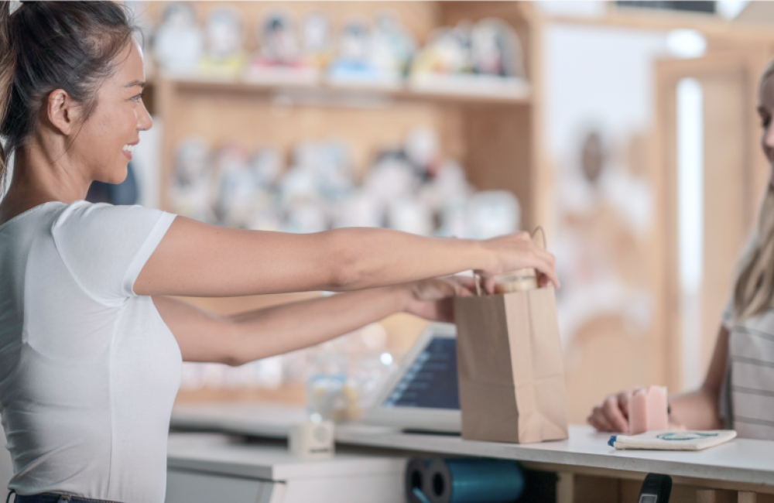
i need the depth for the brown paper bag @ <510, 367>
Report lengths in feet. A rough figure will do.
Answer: 7 ft
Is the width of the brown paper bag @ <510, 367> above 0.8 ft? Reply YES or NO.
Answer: NO
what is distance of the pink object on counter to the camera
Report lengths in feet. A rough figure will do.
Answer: 7 ft
